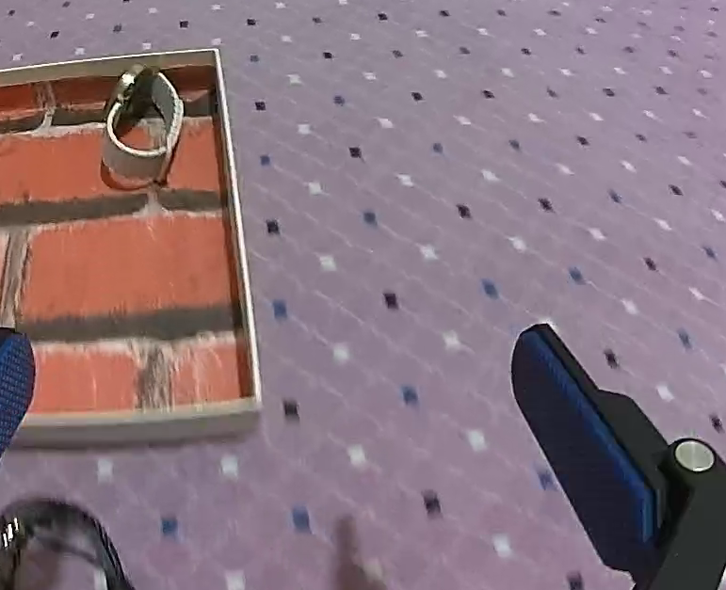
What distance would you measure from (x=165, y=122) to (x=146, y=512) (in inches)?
9.36

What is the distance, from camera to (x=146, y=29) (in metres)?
0.393

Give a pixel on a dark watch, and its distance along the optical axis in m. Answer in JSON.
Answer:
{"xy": [51, 567], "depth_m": 0.195}

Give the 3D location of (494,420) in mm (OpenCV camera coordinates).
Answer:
(60, 58, 257)

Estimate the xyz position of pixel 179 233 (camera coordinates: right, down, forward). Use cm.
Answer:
(-9.7, -3.1, 29.7)

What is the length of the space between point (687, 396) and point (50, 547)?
302 mm

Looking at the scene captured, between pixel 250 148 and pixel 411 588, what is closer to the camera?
pixel 411 588

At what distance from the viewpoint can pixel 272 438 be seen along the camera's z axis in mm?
244

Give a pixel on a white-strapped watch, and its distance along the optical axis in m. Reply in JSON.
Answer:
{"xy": [138, 128], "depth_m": 0.336}

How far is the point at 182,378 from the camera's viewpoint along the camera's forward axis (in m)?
0.253

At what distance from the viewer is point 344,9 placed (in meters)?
0.432

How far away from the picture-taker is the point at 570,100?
1.292 ft

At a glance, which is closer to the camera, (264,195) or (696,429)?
(696,429)

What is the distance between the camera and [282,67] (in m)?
0.382

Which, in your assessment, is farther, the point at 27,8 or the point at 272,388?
the point at 27,8

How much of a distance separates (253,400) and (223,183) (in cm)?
15.0

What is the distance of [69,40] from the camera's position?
378mm

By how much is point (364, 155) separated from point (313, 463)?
0.608 feet

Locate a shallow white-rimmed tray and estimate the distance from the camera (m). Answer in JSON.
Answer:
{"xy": [80, 422], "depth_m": 0.204}

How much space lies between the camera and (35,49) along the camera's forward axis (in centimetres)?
36.8
